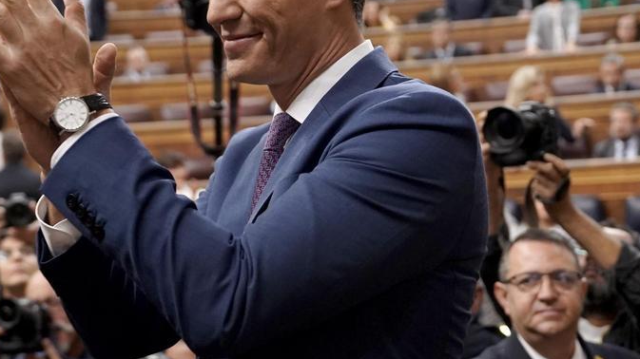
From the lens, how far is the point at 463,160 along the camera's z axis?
1136 millimetres

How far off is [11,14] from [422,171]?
39 centimetres

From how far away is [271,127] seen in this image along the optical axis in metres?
1.29

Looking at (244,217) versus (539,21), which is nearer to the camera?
(244,217)

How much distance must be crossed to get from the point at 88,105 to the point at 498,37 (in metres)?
8.81

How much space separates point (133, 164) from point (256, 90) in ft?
25.0

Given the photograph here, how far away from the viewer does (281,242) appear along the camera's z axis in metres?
1.04

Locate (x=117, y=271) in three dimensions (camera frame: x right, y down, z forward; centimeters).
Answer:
(-21, 10, 126)

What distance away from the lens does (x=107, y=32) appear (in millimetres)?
10483

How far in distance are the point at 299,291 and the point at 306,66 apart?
0.29m

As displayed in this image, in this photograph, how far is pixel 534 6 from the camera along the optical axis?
1019 centimetres

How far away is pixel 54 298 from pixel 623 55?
6109mm

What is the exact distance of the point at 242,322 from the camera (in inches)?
40.4

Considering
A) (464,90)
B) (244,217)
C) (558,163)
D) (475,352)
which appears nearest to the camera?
(244,217)

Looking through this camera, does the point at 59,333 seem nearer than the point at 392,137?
No

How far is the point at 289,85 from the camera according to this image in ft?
4.09

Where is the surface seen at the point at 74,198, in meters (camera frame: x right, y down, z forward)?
(-0.22, 0.02, 1.08)

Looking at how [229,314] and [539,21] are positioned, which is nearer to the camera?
[229,314]

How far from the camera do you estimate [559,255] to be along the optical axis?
98.3 inches

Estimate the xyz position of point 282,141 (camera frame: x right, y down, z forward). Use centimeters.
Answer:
(-4, -4, 126)

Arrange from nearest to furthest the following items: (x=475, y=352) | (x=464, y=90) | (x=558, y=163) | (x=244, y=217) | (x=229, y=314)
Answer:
(x=229, y=314)
(x=244, y=217)
(x=558, y=163)
(x=475, y=352)
(x=464, y=90)

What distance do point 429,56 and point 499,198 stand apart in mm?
6735

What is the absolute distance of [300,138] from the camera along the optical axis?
121 cm
